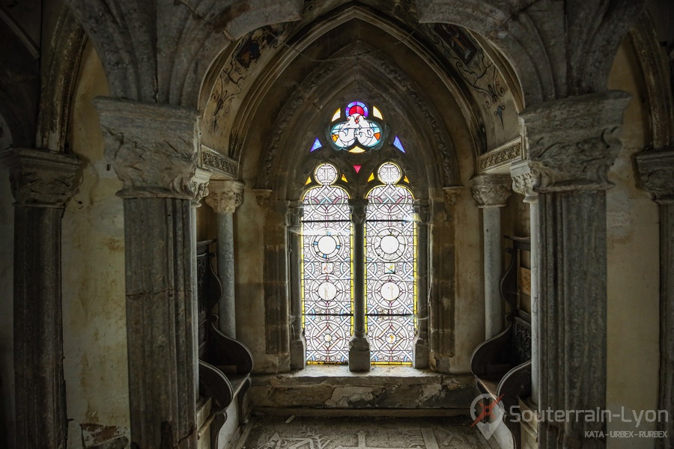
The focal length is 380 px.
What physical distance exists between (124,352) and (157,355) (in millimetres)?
965

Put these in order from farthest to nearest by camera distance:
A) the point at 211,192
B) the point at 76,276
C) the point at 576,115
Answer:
the point at 211,192 → the point at 76,276 → the point at 576,115

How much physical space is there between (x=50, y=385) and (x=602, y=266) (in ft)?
11.8

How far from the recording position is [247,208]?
464cm

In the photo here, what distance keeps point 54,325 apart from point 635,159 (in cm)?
430

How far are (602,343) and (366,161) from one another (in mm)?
3378

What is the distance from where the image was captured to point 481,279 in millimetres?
4527

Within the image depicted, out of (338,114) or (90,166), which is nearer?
(90,166)

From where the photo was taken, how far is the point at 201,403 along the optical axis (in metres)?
3.34

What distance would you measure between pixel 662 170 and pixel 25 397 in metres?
4.67

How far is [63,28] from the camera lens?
8.44 feet

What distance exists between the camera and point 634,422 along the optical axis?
2.65m

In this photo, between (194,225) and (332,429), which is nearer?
(194,225)

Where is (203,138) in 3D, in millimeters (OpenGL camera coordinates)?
(-1254, 811, -3549)

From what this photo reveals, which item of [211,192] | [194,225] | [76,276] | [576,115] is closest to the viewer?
[576,115]

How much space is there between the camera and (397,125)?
4758mm

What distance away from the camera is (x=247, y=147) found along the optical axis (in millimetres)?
4598

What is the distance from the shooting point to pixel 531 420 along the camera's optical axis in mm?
3139

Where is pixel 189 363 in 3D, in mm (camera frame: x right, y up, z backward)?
(-824, -774, -2107)

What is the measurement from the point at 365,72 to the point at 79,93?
3000 mm

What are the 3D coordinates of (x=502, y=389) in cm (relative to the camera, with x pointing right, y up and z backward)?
(143, -143, -328)

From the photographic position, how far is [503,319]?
14.3ft
